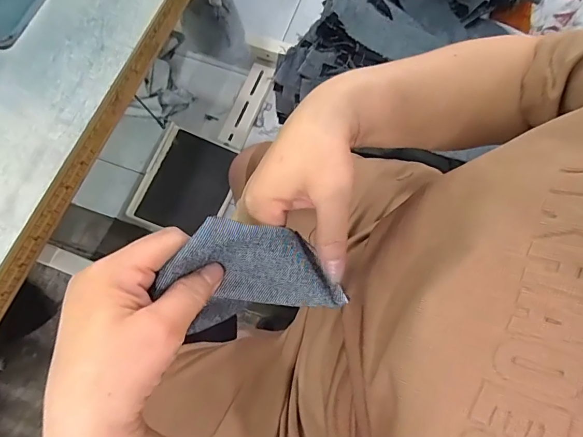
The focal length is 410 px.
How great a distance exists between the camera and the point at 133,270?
211 mm

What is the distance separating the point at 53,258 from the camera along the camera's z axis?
992mm

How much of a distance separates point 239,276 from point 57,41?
312 millimetres

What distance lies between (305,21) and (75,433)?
129.9cm

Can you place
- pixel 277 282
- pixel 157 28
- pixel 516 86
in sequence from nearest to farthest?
pixel 277 282 → pixel 516 86 → pixel 157 28

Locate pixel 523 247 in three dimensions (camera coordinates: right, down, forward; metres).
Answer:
(0.122, 0.015, 0.216)

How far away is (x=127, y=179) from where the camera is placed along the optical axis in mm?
1132

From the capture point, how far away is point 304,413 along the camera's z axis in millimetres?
415

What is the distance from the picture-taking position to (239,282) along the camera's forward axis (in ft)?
0.847

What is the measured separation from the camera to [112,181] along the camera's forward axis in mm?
1130

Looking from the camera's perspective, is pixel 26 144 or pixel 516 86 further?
pixel 26 144

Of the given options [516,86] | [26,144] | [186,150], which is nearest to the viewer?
[516,86]

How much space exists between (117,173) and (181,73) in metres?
0.350

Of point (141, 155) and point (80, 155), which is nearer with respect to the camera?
point (80, 155)

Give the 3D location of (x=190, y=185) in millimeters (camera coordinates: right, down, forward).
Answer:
(-250, -83, 1017)

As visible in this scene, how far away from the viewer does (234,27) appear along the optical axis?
2.218ft

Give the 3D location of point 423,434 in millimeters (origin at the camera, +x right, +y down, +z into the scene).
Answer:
(66, 107, 204)

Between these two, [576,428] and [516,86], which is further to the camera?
[516,86]

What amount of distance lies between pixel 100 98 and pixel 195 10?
367 mm

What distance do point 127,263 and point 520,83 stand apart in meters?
0.302

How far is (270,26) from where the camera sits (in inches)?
52.13

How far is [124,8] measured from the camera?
1.326ft

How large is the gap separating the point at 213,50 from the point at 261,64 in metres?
0.502
